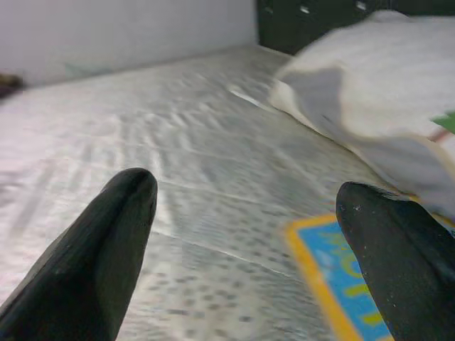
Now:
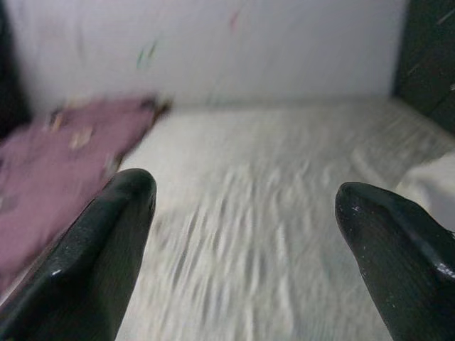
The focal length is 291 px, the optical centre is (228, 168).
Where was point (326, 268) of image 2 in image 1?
[207, 171]
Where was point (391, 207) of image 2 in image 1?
on the gripper
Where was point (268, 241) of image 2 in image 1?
[142, 167]
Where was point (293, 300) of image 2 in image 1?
[173, 206]
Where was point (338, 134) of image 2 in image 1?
[211, 77]
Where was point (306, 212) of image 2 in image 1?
[183, 136]
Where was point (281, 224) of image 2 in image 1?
[157, 150]
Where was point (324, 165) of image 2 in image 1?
[200, 100]
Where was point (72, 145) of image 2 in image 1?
out of view
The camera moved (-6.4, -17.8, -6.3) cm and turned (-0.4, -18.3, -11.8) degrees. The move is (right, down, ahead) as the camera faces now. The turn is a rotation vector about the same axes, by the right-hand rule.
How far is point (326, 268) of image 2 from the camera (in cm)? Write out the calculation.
In image 1: (207, 171)
Lens distortion: small
With the camera's turn undone = (207, 171) rotated by (0.4, 18.3, 11.8) degrees = (301, 174)
Parallax in y = 174 - 268 = -94 px
Pixels from centre = 174 - 168 = 6 px
Depth = (focal length * move down - pixels from centre * move ahead) / parallax = (291 * (-17.8) - 6 * (-6.3)) / (-94) = (-5179.8 - (-37.8)) / (-94) = -5142 / (-94) = 54.7 cm
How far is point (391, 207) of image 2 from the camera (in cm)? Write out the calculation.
In image 1: it moves with the camera, so can't triangulate
Depth: about 7.6 cm
